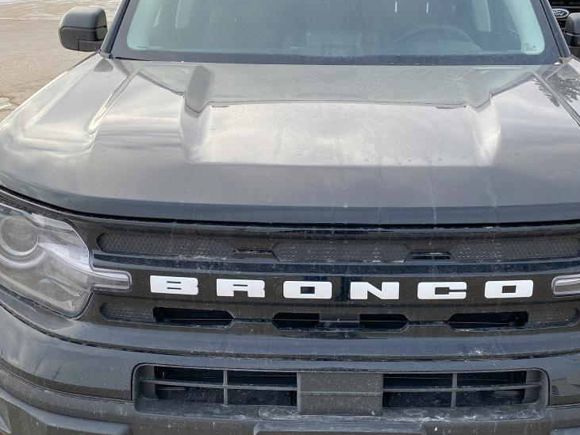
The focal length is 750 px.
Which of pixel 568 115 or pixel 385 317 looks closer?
pixel 385 317

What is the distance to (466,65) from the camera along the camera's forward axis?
8.04 ft

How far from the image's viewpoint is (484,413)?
5.12 ft

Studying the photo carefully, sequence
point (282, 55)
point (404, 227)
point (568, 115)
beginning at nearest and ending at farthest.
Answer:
point (404, 227)
point (568, 115)
point (282, 55)

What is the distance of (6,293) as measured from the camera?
173 centimetres

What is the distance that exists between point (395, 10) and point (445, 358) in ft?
5.18

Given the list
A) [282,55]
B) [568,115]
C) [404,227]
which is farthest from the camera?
[282,55]

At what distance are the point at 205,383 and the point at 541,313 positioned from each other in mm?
735

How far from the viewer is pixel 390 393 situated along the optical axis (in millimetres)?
1583

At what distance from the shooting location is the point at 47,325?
1656 mm

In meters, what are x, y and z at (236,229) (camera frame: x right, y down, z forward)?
(-0.11, 0.02, 1.54)

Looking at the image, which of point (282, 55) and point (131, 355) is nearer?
point (131, 355)

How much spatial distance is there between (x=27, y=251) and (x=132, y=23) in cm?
131

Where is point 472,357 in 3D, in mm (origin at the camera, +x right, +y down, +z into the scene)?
(381, 292, 1548)

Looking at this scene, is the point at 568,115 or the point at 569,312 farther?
the point at 568,115

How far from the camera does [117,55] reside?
103 inches

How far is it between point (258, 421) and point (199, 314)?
0.26 metres

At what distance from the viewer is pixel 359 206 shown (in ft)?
5.00

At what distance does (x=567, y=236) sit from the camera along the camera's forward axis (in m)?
1.55

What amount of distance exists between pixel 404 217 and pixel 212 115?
0.65 m

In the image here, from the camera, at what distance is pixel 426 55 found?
2.54 m

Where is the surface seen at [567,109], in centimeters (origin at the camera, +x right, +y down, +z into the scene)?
(75, -29, 199)

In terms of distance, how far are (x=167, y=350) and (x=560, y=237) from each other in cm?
86
